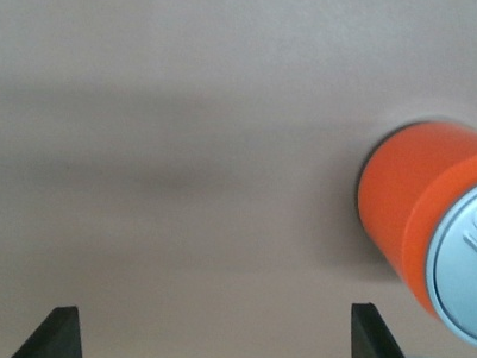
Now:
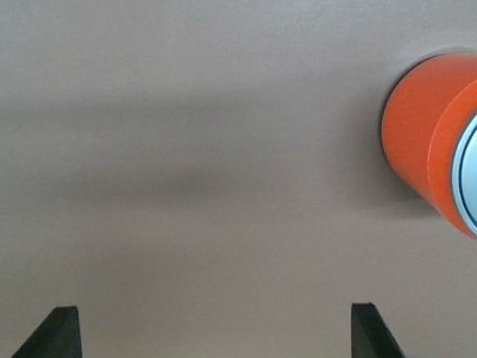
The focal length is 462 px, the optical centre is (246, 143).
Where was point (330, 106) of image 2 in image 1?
[308, 161]
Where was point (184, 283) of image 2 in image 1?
[139, 326]
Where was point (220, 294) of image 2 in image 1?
[175, 341]
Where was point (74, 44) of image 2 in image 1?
[50, 68]
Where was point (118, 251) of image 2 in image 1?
[72, 286]
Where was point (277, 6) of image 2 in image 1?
[266, 54]
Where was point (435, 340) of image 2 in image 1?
out of view
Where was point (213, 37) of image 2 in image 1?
[197, 78]
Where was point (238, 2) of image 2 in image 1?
[226, 46]
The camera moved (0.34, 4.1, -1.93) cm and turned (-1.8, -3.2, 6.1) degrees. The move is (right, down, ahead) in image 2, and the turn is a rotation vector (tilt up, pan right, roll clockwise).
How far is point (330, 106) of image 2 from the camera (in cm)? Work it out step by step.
Same point in image 1: (308, 161)
Lens distortion: small
Without the rotation = (308, 161) rotated by (1.8, 3.2, -6.1) degrees = (335, 138)
Disparity in y = 138 − 106 = 32 px
Pixels from centre = 138 − 143 = -5 px
Depth = (focal length × move down − pixels from centre × move ahead) ÷ disparity = (462 × 4.1 − (-5) × (-1.93)) ÷ 32 = (1894.2 − 9.65) ÷ 32 = 1884.55 ÷ 32 = 58.9 cm
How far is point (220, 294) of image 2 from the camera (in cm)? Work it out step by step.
Same point in image 1: (175, 341)
Lens distortion: small
Without the rotation = (175, 341) rotated by (1.8, 3.2, -6.1) degrees = (222, 328)
Disparity in y = 328 − 294 = 34 px
Pixels from centre = 328 − 143 = 185 px
Depth = (focal length × move down − pixels from centre × move ahead) ÷ disparity = (462 × 4.1 − 185 × (-1.93)) ÷ 34 = (1894.2 − (-357.05)) ÷ 34 = 2251.25 ÷ 34 = 66.2 cm
